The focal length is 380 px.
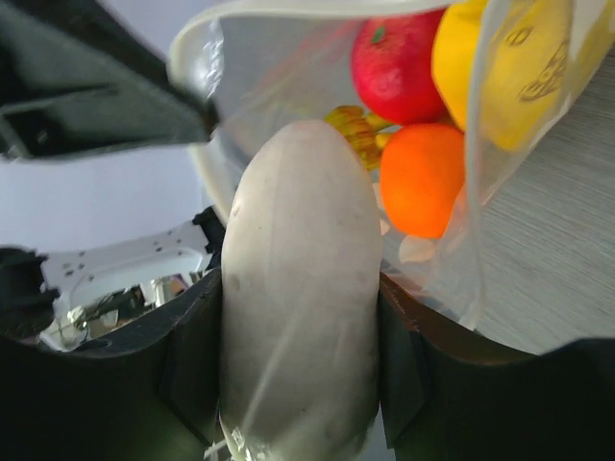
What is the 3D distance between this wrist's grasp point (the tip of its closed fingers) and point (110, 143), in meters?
0.10

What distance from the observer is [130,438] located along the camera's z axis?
0.07 meters

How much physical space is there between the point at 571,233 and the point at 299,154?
0.876 ft

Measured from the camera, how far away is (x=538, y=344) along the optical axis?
336mm

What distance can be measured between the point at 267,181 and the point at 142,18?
0.67m

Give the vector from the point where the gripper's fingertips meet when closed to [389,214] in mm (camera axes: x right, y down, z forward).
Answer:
(56, -28, 99)

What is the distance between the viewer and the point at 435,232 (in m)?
0.23

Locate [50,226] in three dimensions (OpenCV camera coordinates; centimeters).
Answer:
(-49.8, -0.8, 71.8)

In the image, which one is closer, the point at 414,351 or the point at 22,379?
the point at 22,379

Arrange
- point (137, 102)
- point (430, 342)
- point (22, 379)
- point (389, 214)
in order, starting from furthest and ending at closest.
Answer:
point (389, 214)
point (137, 102)
point (430, 342)
point (22, 379)

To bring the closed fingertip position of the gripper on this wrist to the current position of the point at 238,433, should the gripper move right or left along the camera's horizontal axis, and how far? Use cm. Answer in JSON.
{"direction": "left", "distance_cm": 1.8}

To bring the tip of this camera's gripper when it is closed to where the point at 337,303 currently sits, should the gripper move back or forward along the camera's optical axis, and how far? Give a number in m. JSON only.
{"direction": "back", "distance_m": 0.040}

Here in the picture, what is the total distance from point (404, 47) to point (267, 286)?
17.6 cm

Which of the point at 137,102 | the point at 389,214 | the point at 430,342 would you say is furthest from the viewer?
the point at 389,214

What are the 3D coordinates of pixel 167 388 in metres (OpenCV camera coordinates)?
(-0.028, 0.032, 0.075)

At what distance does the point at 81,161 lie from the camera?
2.275ft

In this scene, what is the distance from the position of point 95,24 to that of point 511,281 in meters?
0.35

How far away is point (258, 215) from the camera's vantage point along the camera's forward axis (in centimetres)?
11.6

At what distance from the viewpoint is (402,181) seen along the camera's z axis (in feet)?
0.76

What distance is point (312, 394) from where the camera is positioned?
10.5cm

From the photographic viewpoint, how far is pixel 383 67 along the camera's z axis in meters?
0.23

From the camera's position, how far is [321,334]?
107mm

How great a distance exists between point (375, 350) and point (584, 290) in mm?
262

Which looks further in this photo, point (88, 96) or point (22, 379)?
point (88, 96)

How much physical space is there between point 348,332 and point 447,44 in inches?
5.99

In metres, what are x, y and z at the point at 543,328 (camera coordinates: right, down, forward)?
(0.206, 0.087, 0.328)

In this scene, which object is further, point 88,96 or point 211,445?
point 88,96
